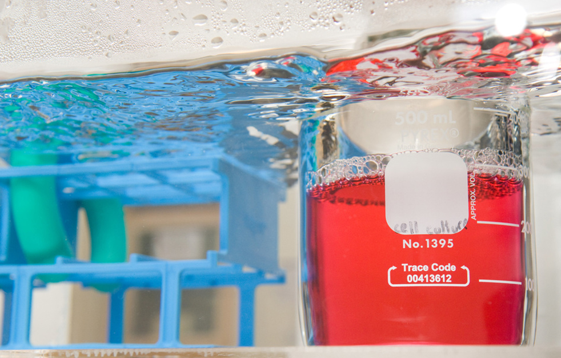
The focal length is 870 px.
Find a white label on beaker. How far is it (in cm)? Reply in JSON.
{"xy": [427, 193], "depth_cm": 32.4}
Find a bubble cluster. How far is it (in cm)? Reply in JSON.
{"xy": [379, 163], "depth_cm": 33.0}
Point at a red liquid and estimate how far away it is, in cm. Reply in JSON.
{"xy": [409, 303], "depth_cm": 32.0}
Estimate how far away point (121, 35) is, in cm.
31.5
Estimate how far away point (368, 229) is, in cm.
32.8
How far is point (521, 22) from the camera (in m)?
0.289
